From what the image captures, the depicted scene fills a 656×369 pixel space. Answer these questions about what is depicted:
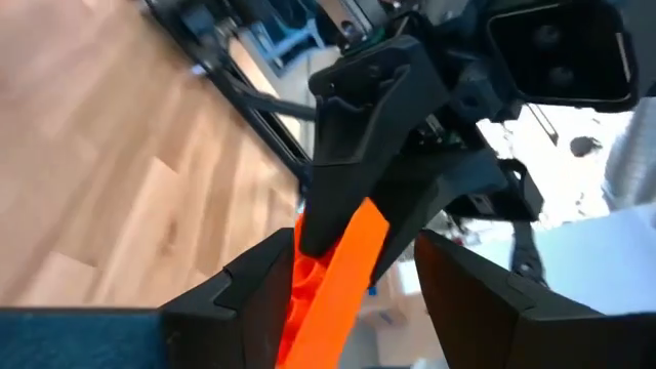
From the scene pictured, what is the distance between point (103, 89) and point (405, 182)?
1.146 feet

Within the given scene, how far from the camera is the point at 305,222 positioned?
12.8 cm

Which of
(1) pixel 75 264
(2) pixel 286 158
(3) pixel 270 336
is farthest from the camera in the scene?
(2) pixel 286 158

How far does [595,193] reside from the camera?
10.441 ft

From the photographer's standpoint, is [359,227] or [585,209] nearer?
[359,227]

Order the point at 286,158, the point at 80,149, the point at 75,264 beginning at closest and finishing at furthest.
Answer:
the point at 75,264
the point at 80,149
the point at 286,158

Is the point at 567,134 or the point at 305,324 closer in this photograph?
the point at 305,324

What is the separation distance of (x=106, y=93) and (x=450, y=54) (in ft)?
1.176

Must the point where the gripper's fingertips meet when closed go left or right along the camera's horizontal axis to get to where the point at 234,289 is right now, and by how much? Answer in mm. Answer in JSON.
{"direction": "left", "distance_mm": 29}

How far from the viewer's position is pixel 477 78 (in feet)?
0.463

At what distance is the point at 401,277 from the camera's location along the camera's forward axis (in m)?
3.628

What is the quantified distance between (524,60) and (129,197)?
13.89 inches

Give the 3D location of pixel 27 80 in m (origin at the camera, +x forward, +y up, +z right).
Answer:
(0.281, 0.092, -0.259)

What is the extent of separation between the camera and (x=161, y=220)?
0.363 meters

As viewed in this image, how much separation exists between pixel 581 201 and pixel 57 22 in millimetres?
3970

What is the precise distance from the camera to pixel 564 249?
288.7 cm

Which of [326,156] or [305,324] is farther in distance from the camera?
[326,156]

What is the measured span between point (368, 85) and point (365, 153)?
0.031 metres

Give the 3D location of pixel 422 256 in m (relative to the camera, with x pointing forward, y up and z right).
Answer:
(0.099, -0.021, 0.028)

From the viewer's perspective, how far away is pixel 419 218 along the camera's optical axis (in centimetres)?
14.4

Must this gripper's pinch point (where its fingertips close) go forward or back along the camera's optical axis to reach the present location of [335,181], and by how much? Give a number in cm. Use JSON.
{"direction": "forward", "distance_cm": 1.8}

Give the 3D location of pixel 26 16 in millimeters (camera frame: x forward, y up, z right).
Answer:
(298, 154, -274)

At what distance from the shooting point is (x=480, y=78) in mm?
141

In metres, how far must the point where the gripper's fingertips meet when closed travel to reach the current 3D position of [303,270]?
0.026

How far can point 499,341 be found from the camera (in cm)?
6.4

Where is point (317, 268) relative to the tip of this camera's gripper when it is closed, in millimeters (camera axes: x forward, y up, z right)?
(9, -10, -15)

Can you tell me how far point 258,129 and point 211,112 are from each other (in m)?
0.122
